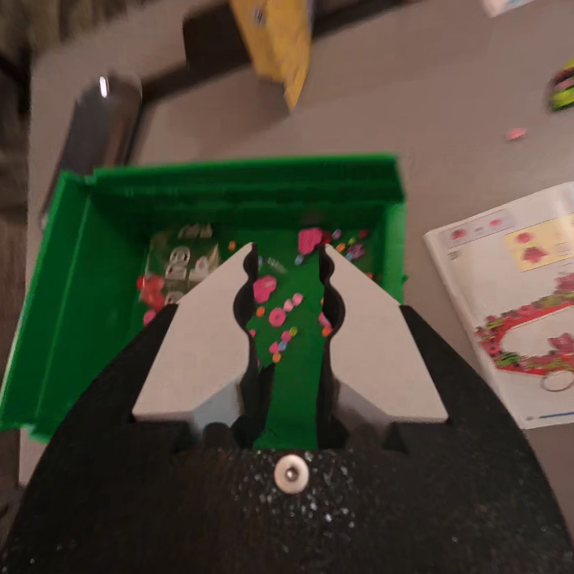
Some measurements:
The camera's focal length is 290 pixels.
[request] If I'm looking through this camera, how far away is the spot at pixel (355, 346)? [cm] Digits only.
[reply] 8.0
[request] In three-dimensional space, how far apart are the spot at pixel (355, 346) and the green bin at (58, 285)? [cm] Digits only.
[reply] 28.0
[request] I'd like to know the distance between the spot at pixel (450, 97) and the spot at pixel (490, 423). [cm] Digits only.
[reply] 33.0
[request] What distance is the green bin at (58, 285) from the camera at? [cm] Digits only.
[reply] 25.3
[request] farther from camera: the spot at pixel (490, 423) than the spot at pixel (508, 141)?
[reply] no
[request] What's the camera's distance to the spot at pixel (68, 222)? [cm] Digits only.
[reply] 25.6
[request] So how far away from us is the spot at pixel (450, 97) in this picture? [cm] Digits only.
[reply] 27.7
